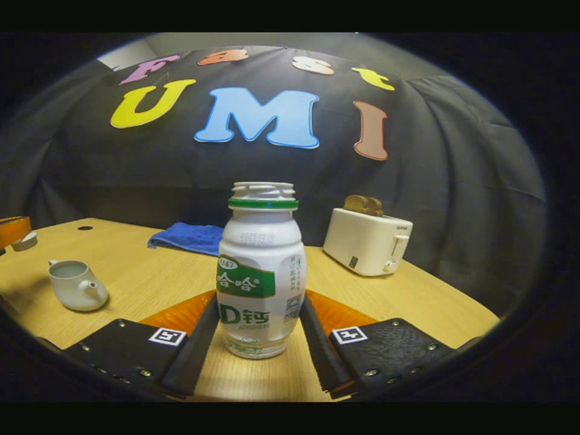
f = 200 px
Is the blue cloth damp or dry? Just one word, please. Unknown
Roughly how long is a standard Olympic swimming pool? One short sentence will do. An Olympic swimming pool is 50 metres long.
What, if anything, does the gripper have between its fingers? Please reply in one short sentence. It has a white plastic bottle with a green label between its fingers.
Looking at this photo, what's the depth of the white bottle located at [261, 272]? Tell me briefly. Estimated at 3.8 inches.
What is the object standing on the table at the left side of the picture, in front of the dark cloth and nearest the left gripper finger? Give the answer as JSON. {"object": "small white pitcher"}
